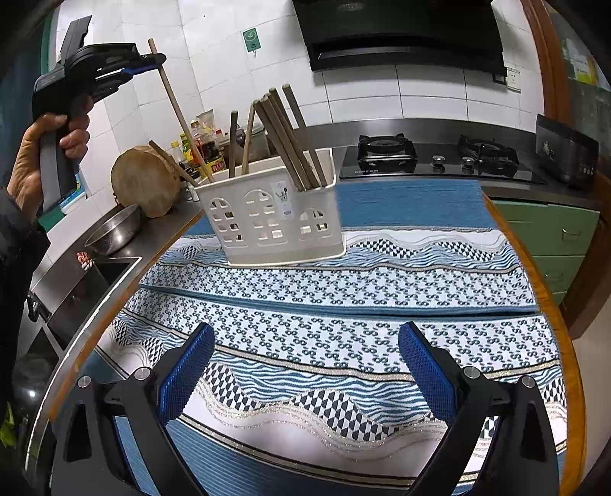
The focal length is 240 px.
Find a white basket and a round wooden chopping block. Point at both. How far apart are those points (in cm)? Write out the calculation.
White basket: at (259, 228), depth ≈ 31.7 cm
Round wooden chopping block: at (143, 179), depth ≈ 68.9 cm
Gap across the image ≈ 59.7 cm
Depth gap = 68.9 - 31.7 = 37.2 cm
Distance = √(gap across the image² + depth gap²) = √(59.7² + 37.2²) = 70.3 cm
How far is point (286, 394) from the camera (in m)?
0.197
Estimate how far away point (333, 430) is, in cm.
16.0
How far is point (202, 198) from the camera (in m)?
0.302
